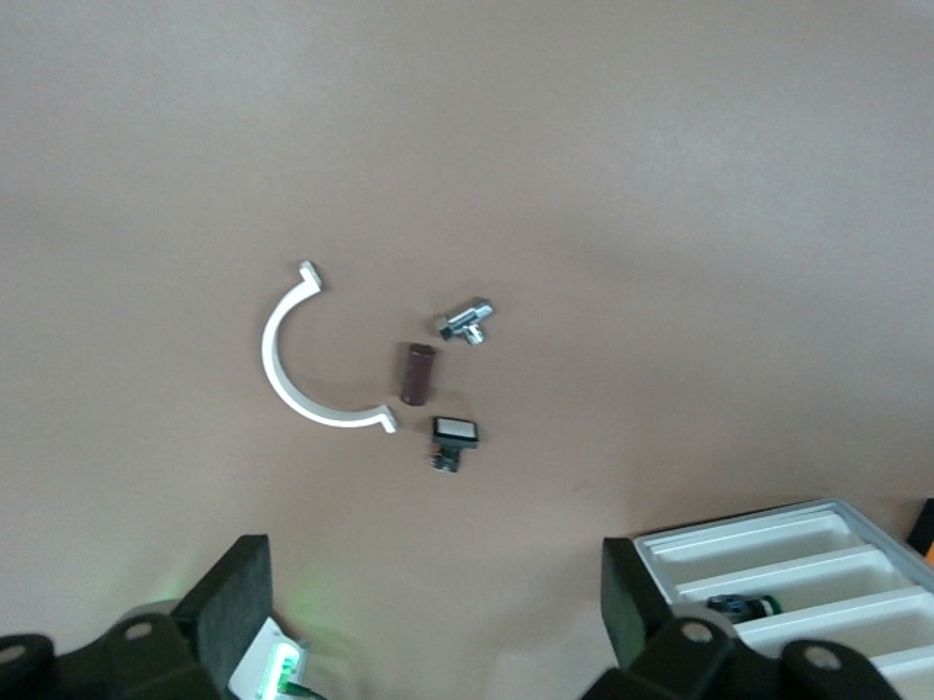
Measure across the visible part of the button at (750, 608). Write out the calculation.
Physical size ≈ 8.4 cm
Edges: (707, 608), (780, 608)
Apparent size = 780 − 707 = 73 px
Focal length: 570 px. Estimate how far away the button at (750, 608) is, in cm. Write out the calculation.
Depth = focal length × physical size ÷ apparent size = 570 × 8.4 ÷ 73 = 65.6 cm
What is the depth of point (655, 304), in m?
0.615
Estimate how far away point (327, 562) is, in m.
0.697
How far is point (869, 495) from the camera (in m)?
0.748
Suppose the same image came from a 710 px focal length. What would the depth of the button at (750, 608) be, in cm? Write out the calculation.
Depth = focal length × physical size ÷ apparent size = 710 × 8.4 ÷ 73 = 81.7 cm
